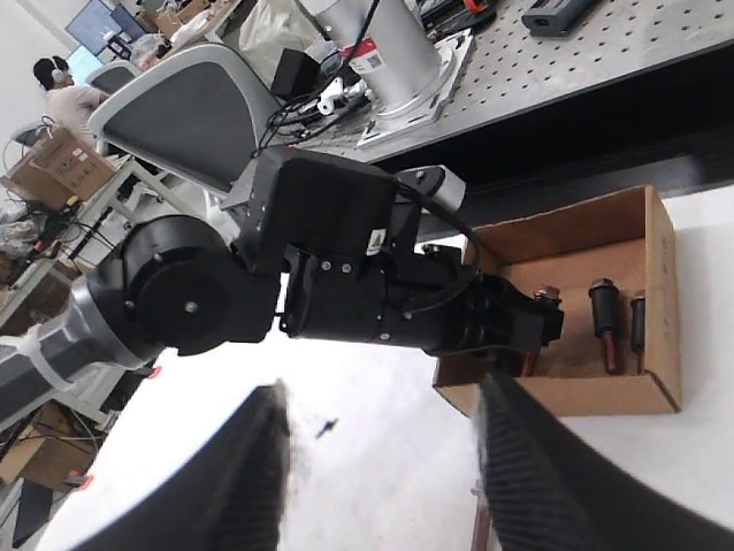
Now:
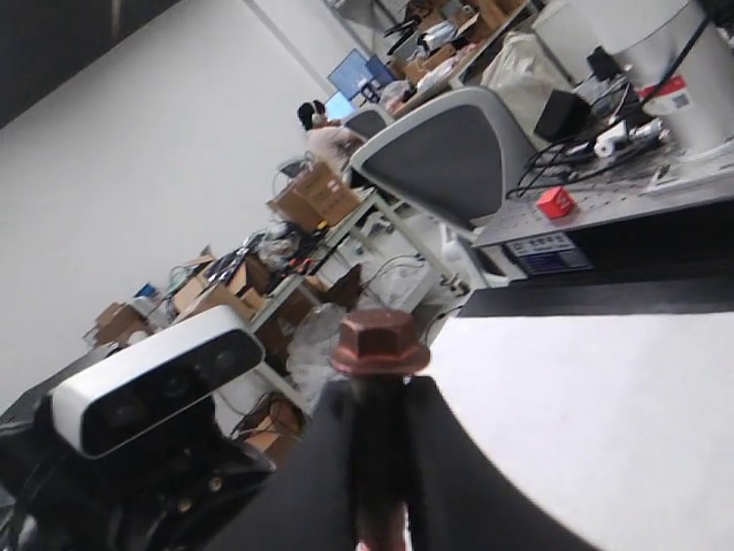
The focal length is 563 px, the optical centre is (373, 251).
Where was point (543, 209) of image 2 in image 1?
hidden
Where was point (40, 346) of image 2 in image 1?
out of view
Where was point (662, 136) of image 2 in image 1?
[367, 94]
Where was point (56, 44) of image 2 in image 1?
out of view
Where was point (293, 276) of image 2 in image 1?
[41, 261]
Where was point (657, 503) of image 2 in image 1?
[366, 411]
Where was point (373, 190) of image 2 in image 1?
[129, 157]
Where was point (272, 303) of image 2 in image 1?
[16, 295]
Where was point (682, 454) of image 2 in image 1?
[385, 367]
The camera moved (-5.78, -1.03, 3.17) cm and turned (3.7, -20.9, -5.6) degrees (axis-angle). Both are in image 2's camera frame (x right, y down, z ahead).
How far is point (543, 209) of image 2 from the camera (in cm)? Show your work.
Match in image 1: hidden, so can't triangulate
Depth by eye ≈ 76.4 cm
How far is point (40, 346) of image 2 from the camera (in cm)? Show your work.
Match in image 1: out of view, so can't triangulate
Depth by eye ≈ 334.0 cm
